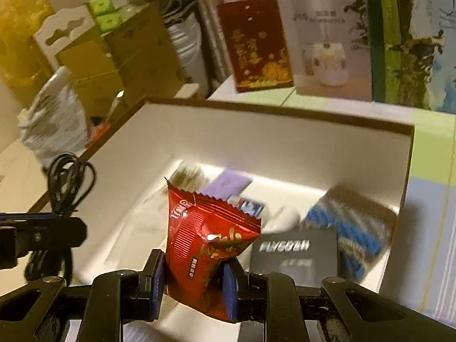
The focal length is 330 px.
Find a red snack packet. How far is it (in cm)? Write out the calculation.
Pixel: (209, 232)
Edge pixels: (179, 301), (217, 199)
Apparent size = √((217 − 179)² + (301 − 199)²) = 109 px
Actual size ≈ 4.4 cm
Depth = focal length × actual size ÷ apparent size = 330 × 4.4 ÷ 109 = 13.3 cm
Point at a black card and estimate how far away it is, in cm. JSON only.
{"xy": [305, 255], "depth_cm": 26.7}
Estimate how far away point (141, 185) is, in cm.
47.5
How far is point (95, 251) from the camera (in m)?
0.423
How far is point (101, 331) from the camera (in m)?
0.065
